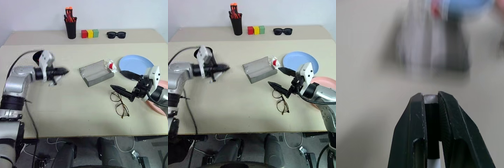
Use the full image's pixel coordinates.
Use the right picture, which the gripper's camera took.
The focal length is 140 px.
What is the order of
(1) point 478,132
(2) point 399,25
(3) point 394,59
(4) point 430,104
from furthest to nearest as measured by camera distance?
1. (2) point 399,25
2. (3) point 394,59
3. (4) point 430,104
4. (1) point 478,132

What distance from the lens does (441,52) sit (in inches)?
8.93

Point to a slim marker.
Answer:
(432,143)

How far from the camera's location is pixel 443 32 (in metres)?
0.26

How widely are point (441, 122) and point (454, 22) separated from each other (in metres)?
0.27

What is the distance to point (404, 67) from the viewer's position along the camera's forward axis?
19.8 centimetres

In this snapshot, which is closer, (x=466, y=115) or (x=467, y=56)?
(x=466, y=115)

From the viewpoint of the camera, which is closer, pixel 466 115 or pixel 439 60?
pixel 466 115

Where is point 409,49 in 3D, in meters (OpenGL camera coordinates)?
(-0.018, 0.056, -0.221)

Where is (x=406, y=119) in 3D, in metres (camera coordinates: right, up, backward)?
(-0.007, -0.018, -0.069)

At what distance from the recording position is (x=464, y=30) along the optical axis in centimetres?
27.6

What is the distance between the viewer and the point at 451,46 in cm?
24.1

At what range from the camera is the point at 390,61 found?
7.90 inches

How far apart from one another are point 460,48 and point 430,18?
0.323ft

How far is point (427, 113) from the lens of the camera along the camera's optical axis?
0.08m

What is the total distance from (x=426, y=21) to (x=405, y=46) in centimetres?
9.1

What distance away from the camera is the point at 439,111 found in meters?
0.09

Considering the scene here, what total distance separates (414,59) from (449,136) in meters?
0.16
